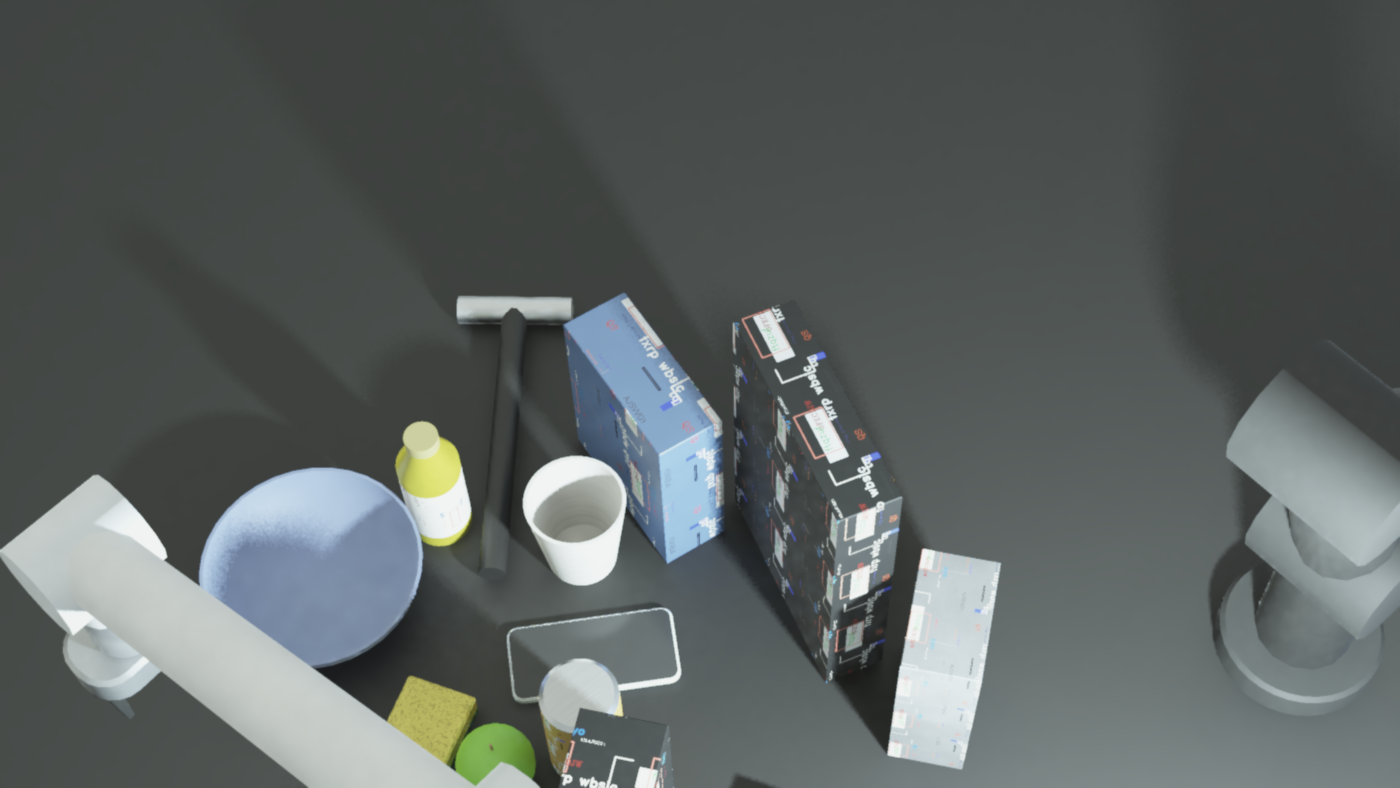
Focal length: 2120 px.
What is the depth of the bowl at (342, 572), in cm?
196.2
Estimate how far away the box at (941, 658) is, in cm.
167.5
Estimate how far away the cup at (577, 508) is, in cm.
191.3
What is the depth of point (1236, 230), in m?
2.104
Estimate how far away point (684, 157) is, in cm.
216.7
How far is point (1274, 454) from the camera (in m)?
1.433
